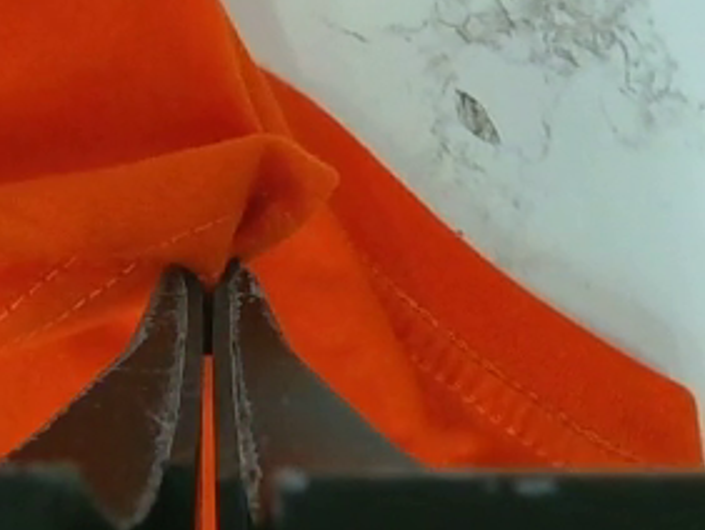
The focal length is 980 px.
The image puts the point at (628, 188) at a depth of 22 cm.
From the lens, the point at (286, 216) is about 15 cm away.
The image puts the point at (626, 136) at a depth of 22 cm.
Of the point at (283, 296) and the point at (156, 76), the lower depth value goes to the point at (156, 76).
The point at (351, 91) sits 21 cm from the camera.
